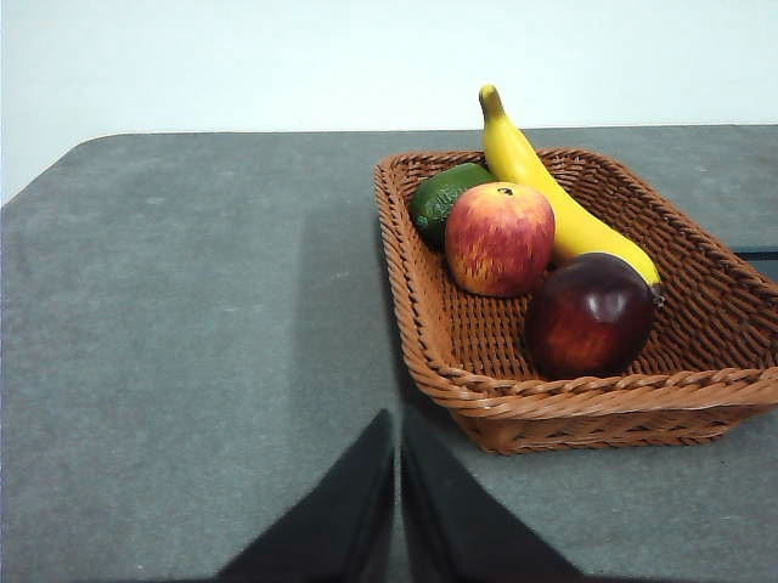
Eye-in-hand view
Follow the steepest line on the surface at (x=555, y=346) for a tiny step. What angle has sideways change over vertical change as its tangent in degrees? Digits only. 3
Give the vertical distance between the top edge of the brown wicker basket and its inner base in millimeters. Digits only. 54
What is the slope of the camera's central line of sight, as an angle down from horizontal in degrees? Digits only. 33
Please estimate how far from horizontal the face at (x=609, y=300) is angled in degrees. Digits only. 40
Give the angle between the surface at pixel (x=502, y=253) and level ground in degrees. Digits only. 87
